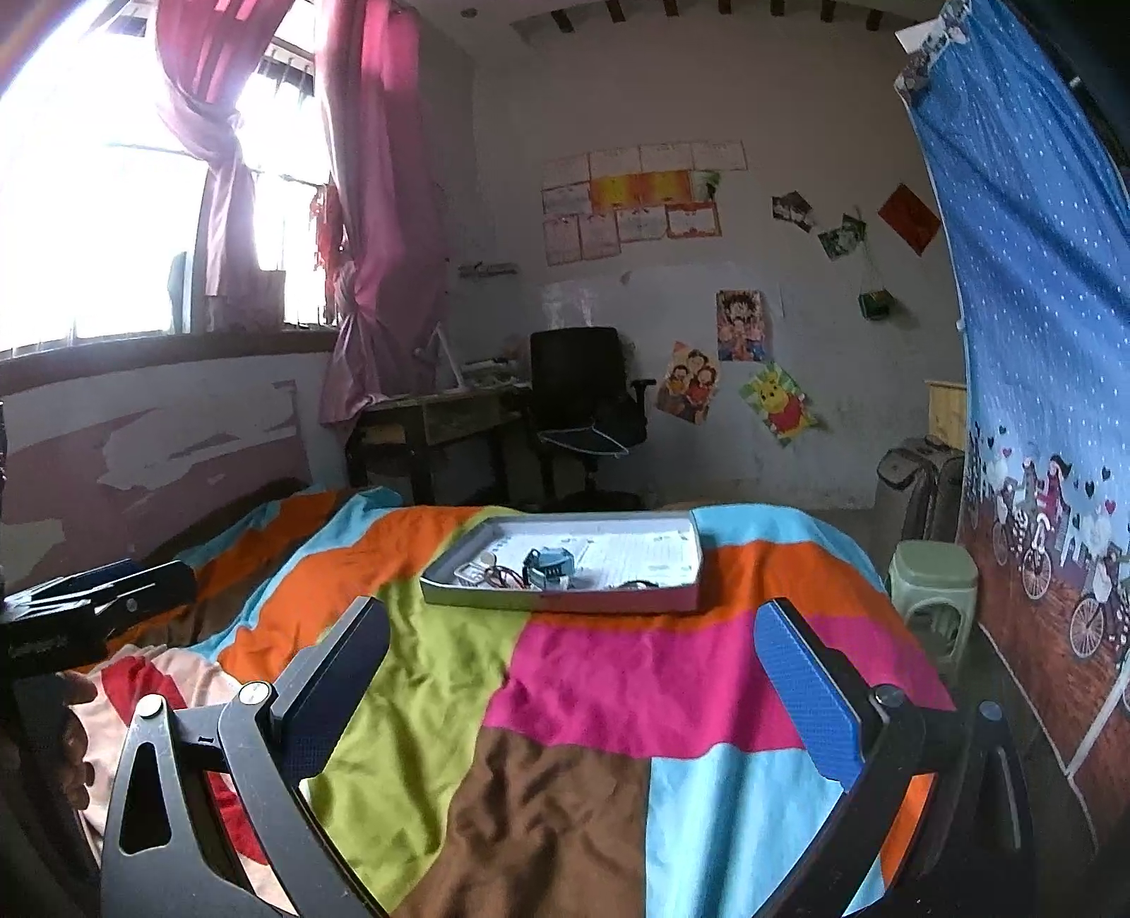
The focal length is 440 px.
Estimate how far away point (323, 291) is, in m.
1.377
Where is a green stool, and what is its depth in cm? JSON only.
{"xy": [931, 575], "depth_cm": 72.2}
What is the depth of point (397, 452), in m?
1.346
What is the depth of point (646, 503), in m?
2.355
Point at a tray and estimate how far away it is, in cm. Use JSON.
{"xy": [614, 549], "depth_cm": 63.6}
